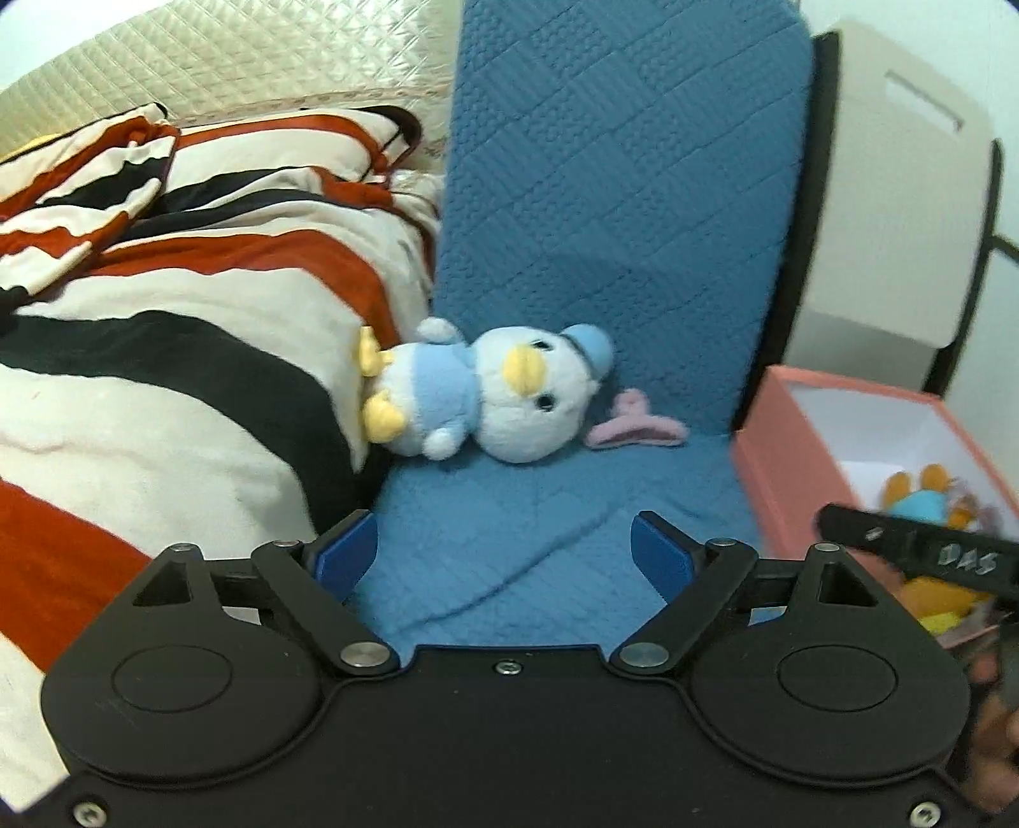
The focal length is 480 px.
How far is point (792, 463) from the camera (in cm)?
40.3
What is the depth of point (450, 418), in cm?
42.7
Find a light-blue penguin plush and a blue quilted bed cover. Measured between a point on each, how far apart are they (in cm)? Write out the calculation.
Light-blue penguin plush: at (518, 389), depth ≈ 42.5 cm
Blue quilted bed cover: at (628, 144), depth ≈ 38.0 cm
Difference across the image ≈ 24.6 cm
Depth difference = 42.5 − 38.0 = 4.5 cm
Distance = √(difference across the image² + depth difference²) = √(24.6² + 4.5²) = 25.0 cm
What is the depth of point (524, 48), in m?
0.335
